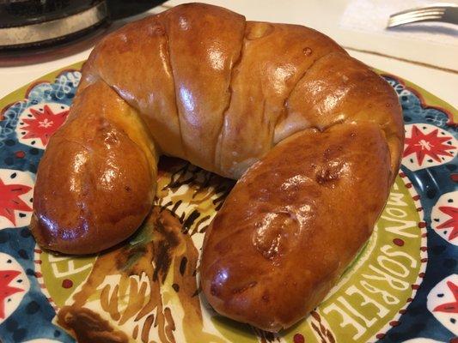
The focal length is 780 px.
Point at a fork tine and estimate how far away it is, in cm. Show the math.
Pixel: (412, 20)
Edges: (388, 23), (441, 16)
Size in the image = √((441 − 388)² + (23 − 16)²) = 53 px
Actual size ≈ 3.8 cm
Distance = focal length × actual size ÷ size in the image = 780 × 3.8 ÷ 53 = 55.9 cm
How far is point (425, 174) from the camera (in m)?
0.424
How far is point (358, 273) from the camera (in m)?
0.379
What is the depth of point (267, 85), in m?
0.381
